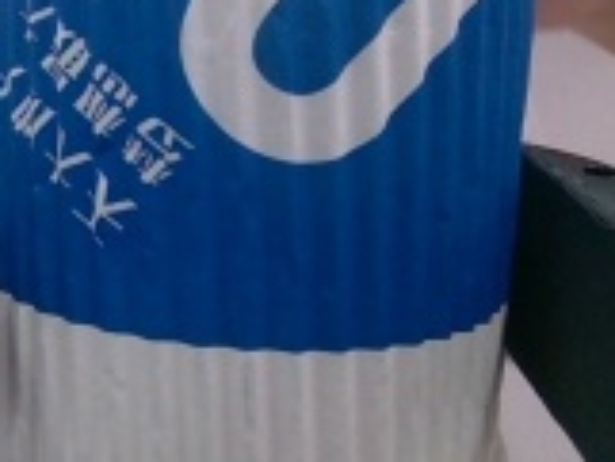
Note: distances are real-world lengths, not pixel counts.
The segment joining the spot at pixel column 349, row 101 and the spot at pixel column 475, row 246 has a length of 2 centimetres.
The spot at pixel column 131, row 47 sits 7 centimetres from the camera.
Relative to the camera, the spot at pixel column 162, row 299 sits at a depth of 8 centimetres.
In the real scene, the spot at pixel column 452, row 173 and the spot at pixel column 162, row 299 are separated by 3 centimetres, point to point.
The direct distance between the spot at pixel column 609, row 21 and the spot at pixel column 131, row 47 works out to 23 centimetres.
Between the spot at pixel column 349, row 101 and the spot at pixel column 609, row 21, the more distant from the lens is the spot at pixel column 609, row 21.
